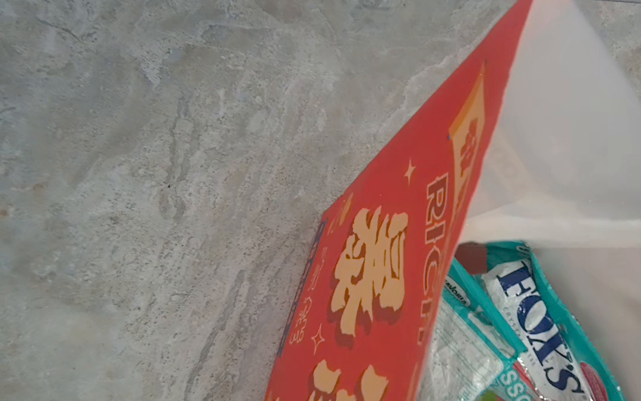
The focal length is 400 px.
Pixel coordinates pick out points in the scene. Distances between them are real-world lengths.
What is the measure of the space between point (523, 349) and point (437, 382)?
1.94 inches

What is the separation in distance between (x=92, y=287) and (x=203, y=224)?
3.09 inches

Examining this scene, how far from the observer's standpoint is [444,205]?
95mm

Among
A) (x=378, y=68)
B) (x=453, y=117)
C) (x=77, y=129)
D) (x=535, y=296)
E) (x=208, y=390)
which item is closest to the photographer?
(x=453, y=117)

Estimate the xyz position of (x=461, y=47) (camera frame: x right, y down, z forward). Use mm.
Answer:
(159, -161, 431)

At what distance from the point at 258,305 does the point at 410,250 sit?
0.779 feet

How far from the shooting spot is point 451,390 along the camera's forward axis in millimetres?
196

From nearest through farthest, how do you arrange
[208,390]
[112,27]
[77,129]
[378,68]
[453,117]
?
1. [453,117]
2. [208,390]
3. [77,129]
4. [112,27]
5. [378,68]

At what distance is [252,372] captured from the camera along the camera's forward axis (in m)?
0.311

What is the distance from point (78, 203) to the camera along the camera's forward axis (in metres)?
0.329

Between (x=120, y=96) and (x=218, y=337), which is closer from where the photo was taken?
(x=218, y=337)

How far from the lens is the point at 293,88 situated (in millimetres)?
383

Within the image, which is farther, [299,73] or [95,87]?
[299,73]

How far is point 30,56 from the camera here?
356 mm

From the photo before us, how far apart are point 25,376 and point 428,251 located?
11.87 inches

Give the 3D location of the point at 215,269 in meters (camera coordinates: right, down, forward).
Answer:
(-0.076, 0.050, 0.329)

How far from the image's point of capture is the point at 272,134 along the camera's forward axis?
1.204 feet

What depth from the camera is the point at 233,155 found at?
0.356 metres

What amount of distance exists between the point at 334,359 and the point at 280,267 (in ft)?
0.656

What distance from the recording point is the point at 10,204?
0.324 m

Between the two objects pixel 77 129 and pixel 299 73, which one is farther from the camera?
pixel 299 73

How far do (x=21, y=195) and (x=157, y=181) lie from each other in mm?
80

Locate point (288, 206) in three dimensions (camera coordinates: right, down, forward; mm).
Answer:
(-23, 6, 351)
